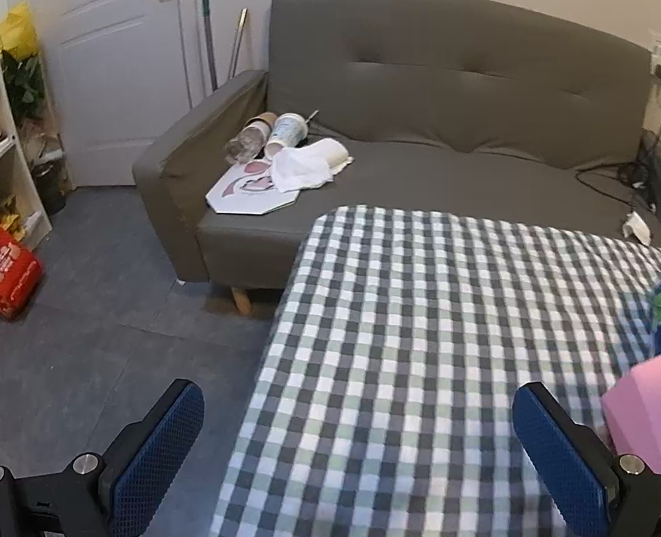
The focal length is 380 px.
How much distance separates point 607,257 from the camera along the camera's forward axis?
1.037ft

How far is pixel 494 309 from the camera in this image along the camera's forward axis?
0.272 m

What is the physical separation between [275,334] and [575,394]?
0.707 feet

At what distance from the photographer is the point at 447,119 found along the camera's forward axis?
3.134 ft

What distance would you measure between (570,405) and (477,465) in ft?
0.272

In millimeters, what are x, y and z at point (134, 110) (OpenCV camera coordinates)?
(-790, -628, 1264)

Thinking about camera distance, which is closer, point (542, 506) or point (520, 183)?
point (542, 506)

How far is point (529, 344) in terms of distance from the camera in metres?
0.244

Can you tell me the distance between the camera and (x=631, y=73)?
0.732 metres

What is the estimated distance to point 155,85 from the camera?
1186 mm

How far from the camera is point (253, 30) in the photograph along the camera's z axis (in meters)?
1.005

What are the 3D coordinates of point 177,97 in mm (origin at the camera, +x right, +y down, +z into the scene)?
(-571, -624, 1207)

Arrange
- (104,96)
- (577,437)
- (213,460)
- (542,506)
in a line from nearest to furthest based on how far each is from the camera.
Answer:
1. (577,437)
2. (542,506)
3. (213,460)
4. (104,96)

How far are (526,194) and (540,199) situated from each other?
0.122ft

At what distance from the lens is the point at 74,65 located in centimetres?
115.5

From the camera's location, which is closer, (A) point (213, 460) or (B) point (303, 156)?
(A) point (213, 460)

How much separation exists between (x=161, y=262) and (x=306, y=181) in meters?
0.605

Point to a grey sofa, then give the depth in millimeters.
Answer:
[433, 102], 942 millimeters
